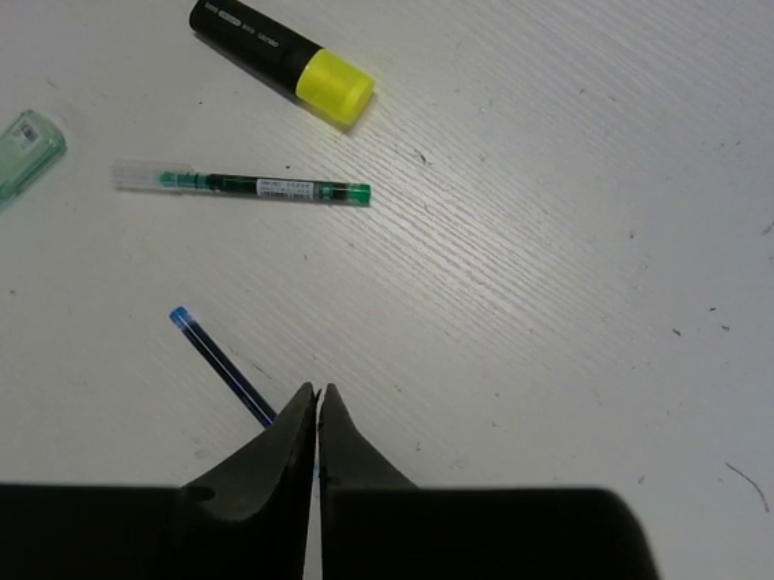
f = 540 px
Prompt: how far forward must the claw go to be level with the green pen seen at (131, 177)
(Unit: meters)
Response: 0.171 meters

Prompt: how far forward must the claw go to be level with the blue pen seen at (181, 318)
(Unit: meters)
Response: 0.106 meters

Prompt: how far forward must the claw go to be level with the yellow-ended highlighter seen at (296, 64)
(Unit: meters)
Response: 0.194 meters

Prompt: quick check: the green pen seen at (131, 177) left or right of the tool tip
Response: Left

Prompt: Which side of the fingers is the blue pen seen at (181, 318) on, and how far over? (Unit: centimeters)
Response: 8.0 centimeters to the left

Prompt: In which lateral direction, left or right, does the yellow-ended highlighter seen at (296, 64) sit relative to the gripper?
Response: Left

